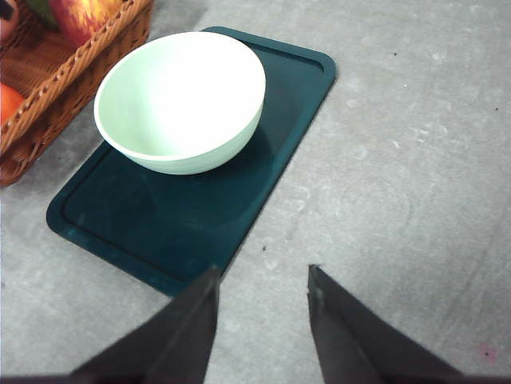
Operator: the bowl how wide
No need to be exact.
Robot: 131 mm
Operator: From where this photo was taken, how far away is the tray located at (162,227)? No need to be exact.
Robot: 288 mm
